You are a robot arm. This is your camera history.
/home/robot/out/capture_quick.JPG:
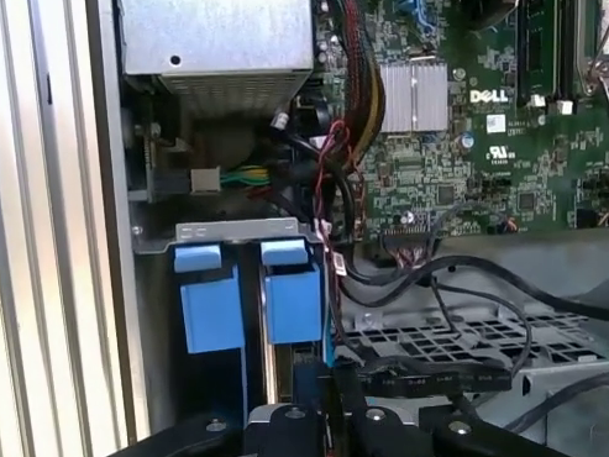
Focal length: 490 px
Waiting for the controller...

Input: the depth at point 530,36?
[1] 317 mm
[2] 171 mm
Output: 1
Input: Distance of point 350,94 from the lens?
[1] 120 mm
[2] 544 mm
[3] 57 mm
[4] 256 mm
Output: 4
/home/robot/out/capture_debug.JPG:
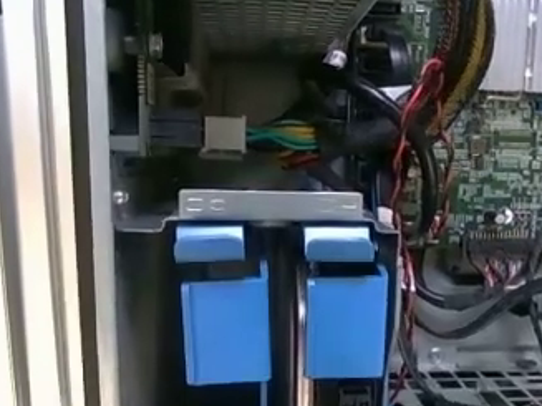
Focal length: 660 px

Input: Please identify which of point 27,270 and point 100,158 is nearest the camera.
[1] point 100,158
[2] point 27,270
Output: 1
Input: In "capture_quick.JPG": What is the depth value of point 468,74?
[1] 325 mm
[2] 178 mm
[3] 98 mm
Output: 1
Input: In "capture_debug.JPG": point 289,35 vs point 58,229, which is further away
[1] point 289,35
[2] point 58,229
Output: 2
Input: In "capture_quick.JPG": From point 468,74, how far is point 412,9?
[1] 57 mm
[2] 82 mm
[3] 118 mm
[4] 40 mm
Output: 1
